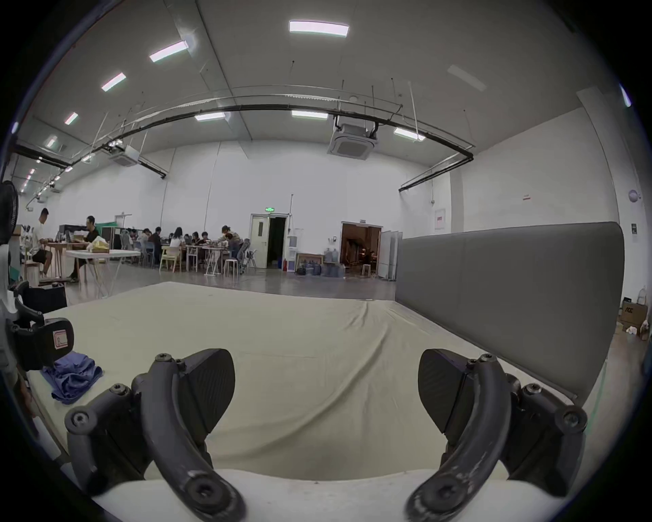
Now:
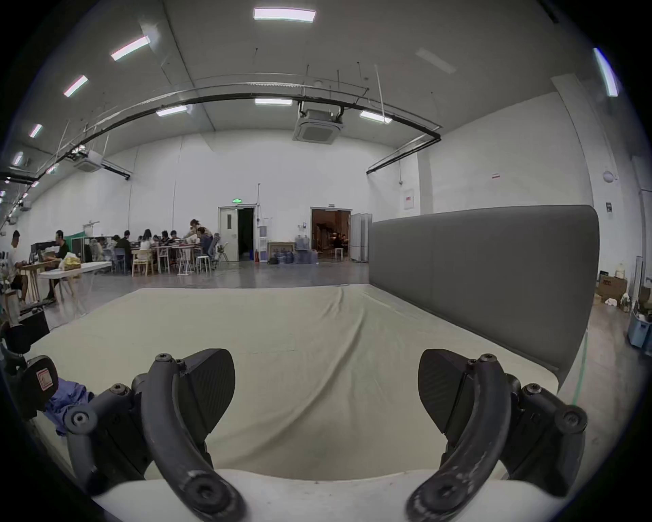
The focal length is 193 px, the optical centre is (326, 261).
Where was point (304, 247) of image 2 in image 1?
[332, 260]
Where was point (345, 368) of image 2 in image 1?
[362, 380]
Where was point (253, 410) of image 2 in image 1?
[262, 410]
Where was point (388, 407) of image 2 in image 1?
[402, 424]
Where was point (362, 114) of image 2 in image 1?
[396, 131]
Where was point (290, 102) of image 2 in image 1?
[326, 116]
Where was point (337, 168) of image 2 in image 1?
[369, 184]
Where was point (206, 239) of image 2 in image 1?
[235, 244]
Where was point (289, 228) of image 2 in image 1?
[319, 240]
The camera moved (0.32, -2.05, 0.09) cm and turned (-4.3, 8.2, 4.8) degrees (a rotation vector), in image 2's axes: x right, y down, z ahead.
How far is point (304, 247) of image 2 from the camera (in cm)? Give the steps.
Same point in image 1: (332, 260)
Lens distortion: small
Without the rotation = (332, 260) rotated by (4.3, -8.2, -4.8) degrees = (304, 246)
Disparity in y = 246 - 247 = -1 px, too small to triangulate
Estimated depth ≈ 705.5 cm
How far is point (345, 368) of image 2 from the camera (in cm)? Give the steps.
Same point in image 1: (362, 380)
Lens distortion: too large to triangulate
Estimated depth ≈ 51.7 cm
